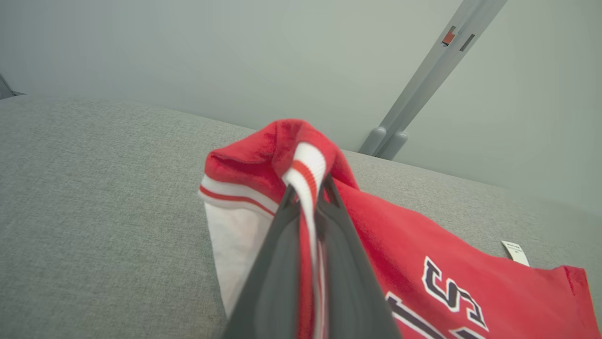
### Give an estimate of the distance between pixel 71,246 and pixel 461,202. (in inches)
Approx. 16.3 inches

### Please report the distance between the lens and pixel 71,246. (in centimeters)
Approx. 15.3 centimeters

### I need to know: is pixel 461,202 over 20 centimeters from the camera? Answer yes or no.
Yes

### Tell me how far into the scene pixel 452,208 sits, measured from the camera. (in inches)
Approx. 11.6 inches

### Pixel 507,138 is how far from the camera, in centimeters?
Approx. 61.0 centimeters

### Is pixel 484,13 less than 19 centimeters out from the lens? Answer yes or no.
No

